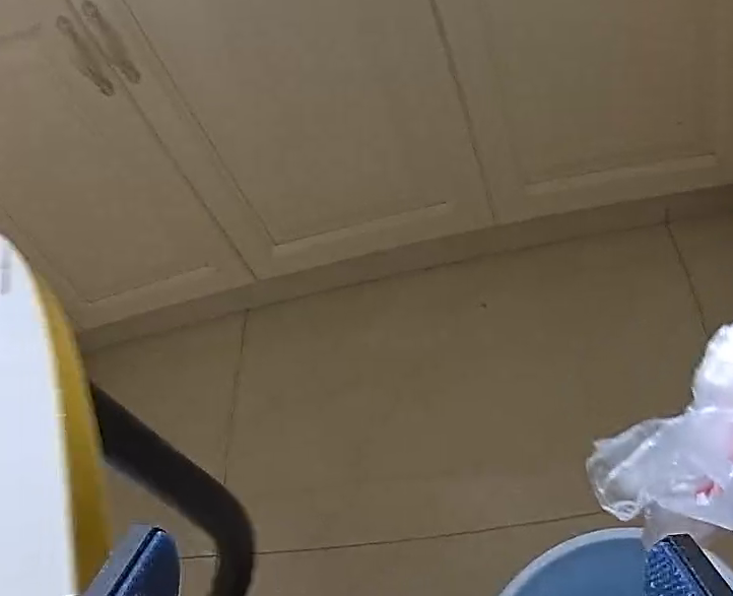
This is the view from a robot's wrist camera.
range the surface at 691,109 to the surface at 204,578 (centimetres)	95.8
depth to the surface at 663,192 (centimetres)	87.7
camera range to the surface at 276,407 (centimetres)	103.3
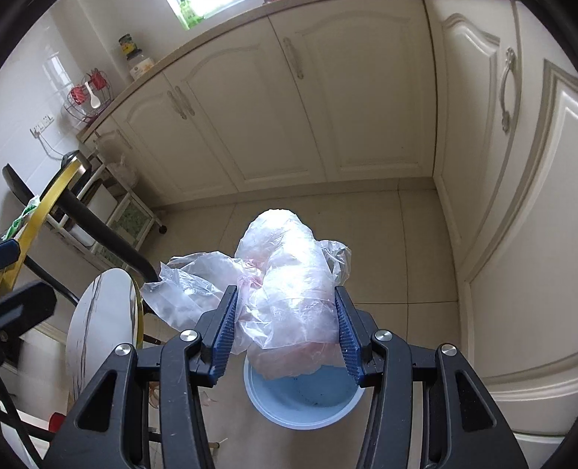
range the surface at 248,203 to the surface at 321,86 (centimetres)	67.7
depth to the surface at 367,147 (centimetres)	71.9
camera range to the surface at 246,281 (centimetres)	13.7
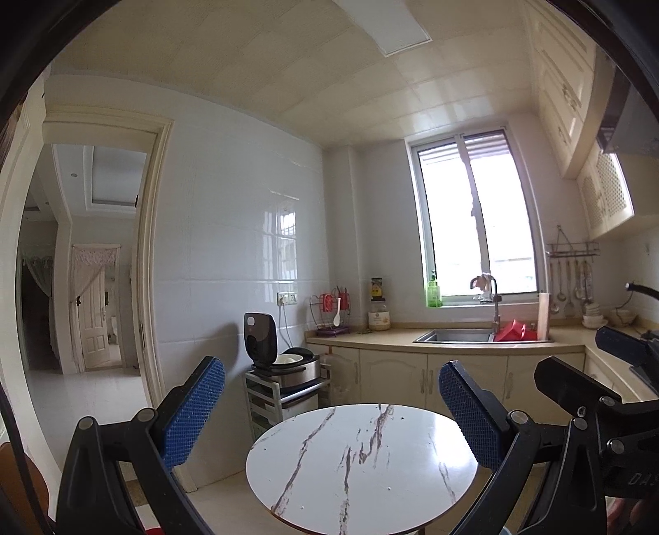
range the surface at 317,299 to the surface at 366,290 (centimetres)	37.5
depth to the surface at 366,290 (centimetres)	196.9
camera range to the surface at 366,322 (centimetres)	190.9
